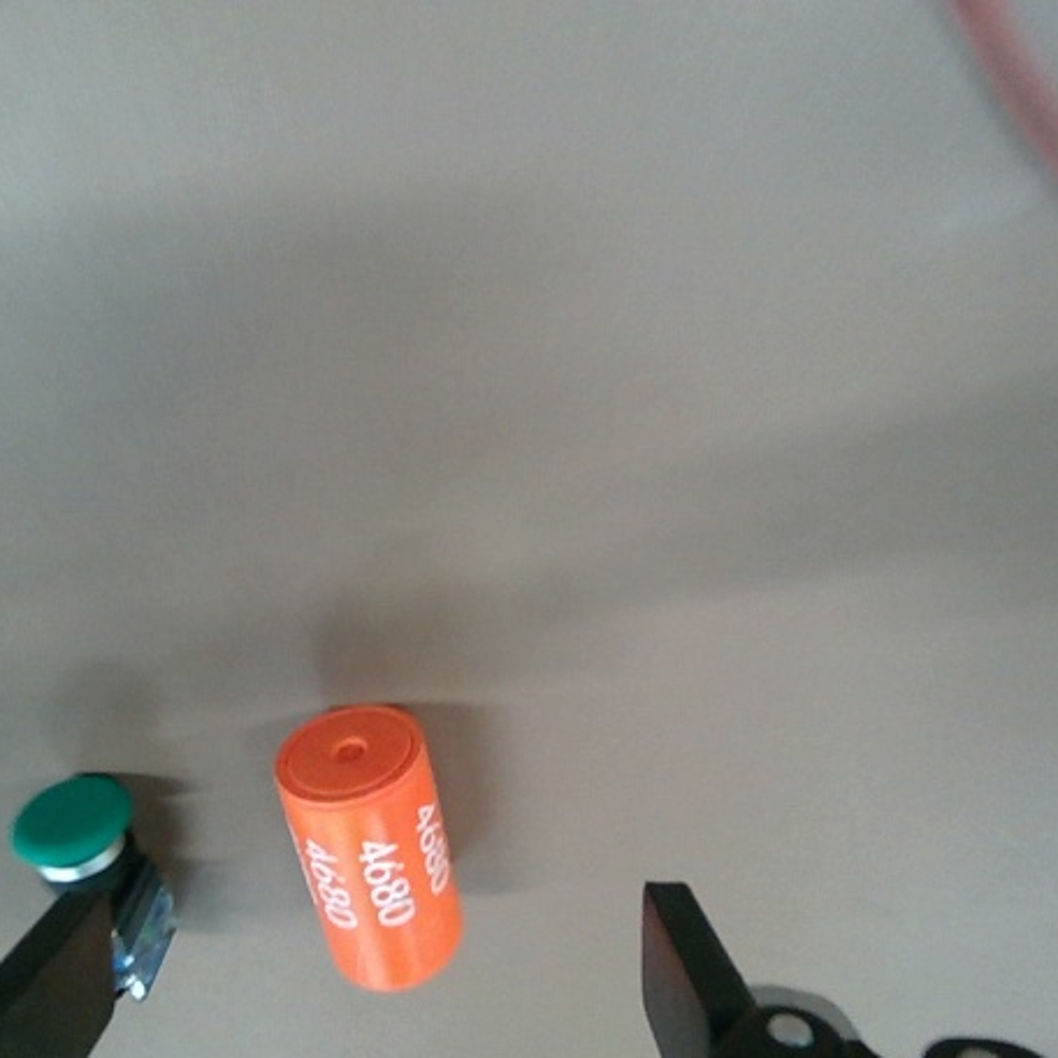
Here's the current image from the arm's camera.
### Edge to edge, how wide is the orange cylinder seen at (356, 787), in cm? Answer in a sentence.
The orange cylinder seen at (356, 787) is approximately 4.4 cm in width.

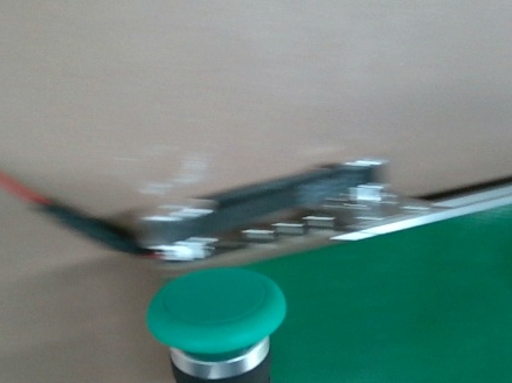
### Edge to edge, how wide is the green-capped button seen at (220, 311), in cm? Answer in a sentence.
The green-capped button seen at (220, 311) is approximately 3.6 cm in width.

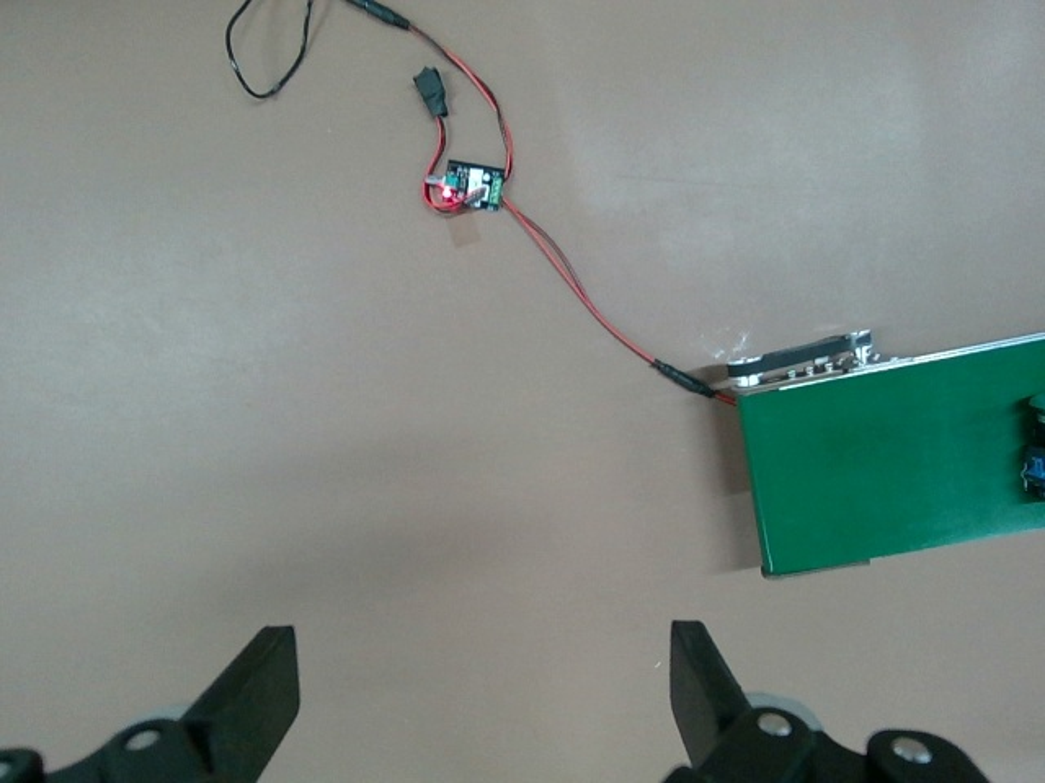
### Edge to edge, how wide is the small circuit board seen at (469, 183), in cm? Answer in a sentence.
The small circuit board seen at (469, 183) is approximately 3.5 cm in width.

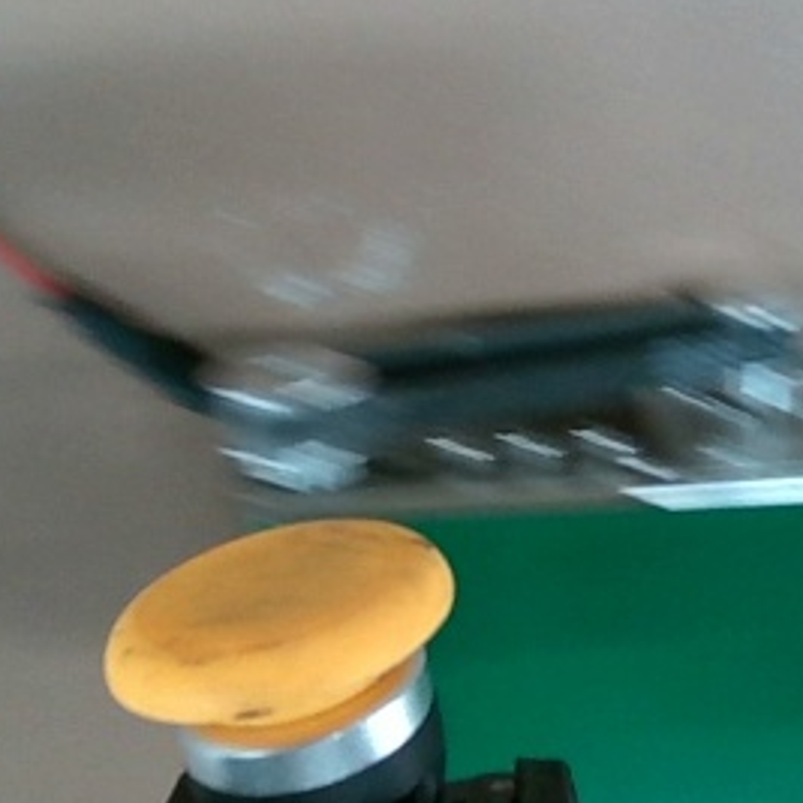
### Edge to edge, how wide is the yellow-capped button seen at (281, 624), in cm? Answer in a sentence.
The yellow-capped button seen at (281, 624) is approximately 4.0 cm in width.

